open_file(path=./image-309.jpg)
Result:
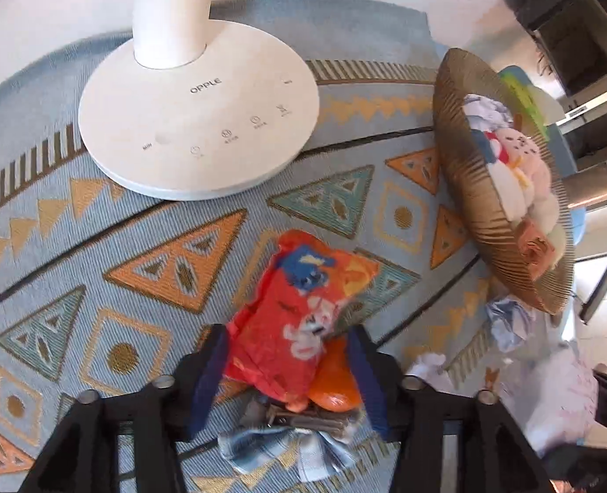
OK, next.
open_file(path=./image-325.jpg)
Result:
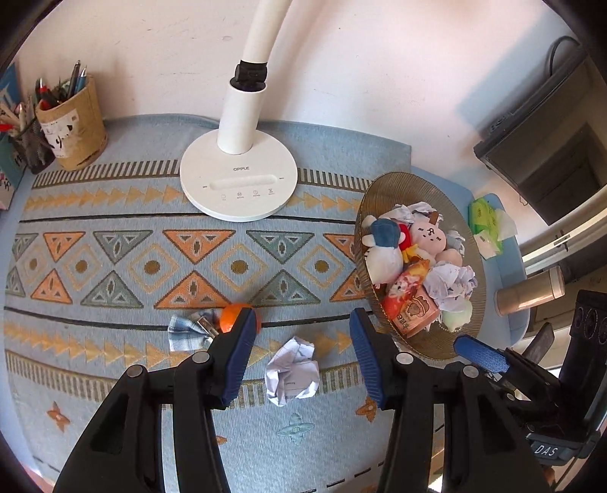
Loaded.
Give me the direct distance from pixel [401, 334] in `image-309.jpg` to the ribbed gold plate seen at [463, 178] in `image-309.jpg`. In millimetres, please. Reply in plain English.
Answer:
It comes to 112 mm.
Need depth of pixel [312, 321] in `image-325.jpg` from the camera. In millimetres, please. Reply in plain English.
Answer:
Pixel [312, 321] in `image-325.jpg` sits about 258 mm away.
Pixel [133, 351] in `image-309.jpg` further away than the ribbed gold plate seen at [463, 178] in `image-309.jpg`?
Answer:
No.
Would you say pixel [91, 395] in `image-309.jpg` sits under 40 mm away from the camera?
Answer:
No.
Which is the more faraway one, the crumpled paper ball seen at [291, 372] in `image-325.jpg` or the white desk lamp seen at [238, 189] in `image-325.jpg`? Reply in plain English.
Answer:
My answer is the white desk lamp.
